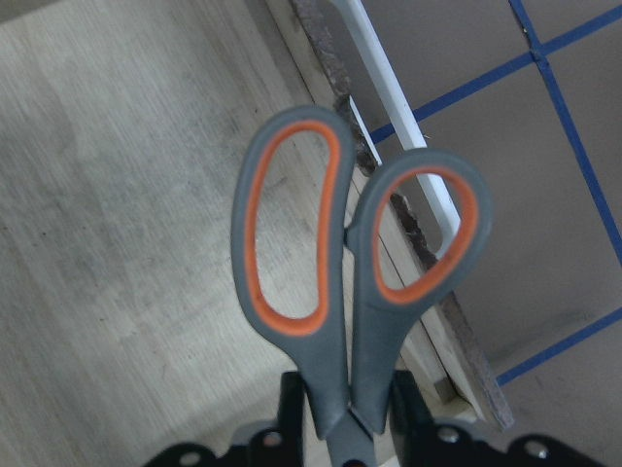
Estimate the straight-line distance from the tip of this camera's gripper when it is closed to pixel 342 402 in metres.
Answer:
0.016

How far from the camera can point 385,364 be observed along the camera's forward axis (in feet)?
0.471

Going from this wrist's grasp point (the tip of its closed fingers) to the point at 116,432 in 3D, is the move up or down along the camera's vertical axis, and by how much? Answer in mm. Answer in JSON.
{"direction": "down", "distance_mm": 50}

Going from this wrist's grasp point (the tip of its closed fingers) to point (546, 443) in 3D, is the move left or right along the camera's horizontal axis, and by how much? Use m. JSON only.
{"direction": "right", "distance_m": 0.042}

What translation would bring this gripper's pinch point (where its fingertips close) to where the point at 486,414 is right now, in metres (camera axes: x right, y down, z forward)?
(0.077, 0.034, 0.069)

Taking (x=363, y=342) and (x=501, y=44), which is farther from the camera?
(x=501, y=44)

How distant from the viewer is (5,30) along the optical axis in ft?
0.739

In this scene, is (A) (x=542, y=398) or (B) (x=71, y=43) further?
(A) (x=542, y=398)

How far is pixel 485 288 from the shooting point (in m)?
0.393

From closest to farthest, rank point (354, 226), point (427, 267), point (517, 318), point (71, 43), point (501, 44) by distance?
point (354, 226)
point (427, 267)
point (71, 43)
point (501, 44)
point (517, 318)

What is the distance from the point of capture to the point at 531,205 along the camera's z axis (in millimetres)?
388

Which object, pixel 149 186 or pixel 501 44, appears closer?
pixel 149 186

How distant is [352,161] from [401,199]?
77 millimetres

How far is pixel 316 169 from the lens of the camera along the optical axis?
26.2cm

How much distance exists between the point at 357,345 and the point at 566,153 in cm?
33.4

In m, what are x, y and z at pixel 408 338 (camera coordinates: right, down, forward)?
(0.057, 0.061, 0.269)

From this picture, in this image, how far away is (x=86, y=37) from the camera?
23.4cm

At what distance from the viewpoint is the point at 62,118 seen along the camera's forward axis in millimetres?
232

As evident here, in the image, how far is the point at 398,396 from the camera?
0.140 metres

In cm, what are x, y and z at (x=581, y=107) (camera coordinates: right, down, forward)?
(23.0, -10.9, 38.3)

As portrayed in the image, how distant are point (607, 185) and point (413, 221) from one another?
28.4 centimetres

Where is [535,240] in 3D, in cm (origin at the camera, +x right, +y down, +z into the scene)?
(19.4, 0.5, 39.2)

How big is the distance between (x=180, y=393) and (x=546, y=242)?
0.323 meters

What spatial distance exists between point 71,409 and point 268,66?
214 mm

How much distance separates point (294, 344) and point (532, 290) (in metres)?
0.326

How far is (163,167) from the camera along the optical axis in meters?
0.244

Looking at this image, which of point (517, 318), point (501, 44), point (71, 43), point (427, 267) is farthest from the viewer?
point (517, 318)
